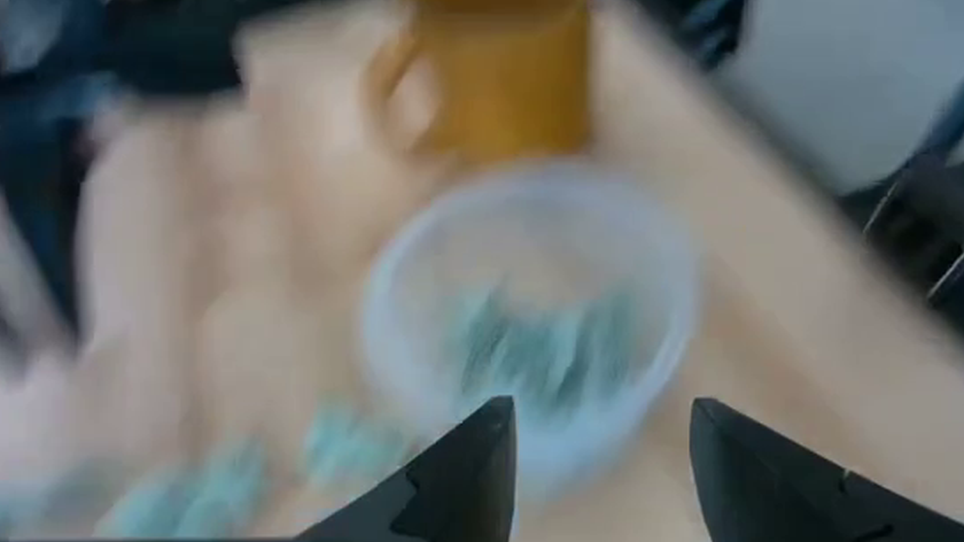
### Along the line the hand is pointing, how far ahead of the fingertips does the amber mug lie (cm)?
about 20.1 cm

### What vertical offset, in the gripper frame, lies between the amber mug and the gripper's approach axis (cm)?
8.5 cm up

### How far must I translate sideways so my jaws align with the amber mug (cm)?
3.5 cm to the left

